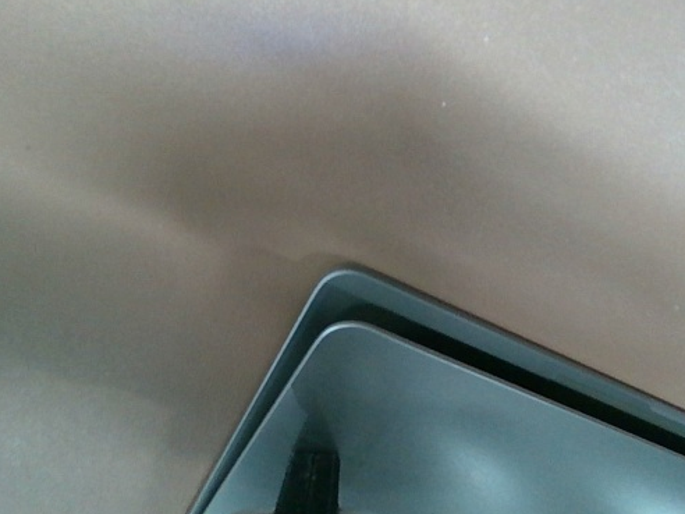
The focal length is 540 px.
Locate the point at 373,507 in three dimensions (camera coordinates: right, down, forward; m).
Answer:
(0.011, 0.088, 0.185)

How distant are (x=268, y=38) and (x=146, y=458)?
0.143m

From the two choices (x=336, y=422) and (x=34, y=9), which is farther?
(x=336, y=422)

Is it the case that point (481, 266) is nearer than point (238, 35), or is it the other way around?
point (238, 35)

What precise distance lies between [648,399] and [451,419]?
75 millimetres

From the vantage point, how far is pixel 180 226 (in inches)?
5.89

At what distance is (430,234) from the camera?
156 millimetres

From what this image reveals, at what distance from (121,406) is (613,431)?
0.535 feet

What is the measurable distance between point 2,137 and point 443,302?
128mm

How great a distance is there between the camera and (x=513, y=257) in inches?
6.36

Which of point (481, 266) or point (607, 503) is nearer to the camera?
point (481, 266)

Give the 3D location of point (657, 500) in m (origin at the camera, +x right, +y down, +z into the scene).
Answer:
(0.114, 0.088, 0.189)

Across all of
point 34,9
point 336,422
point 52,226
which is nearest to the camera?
point 34,9

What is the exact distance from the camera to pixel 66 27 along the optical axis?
0.416 ft

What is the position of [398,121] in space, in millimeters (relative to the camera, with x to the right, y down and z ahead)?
(15, -35, 142)

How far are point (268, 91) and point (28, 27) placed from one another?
0.056 metres

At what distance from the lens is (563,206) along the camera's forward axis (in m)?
0.156

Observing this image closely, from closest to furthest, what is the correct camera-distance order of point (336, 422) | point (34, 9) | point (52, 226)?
point (34, 9)
point (52, 226)
point (336, 422)

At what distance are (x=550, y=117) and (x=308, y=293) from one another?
83mm

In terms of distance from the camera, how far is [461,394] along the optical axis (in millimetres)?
167

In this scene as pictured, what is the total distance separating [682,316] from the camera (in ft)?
0.578

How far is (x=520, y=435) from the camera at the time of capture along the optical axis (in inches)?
6.87

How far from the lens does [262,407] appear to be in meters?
0.176
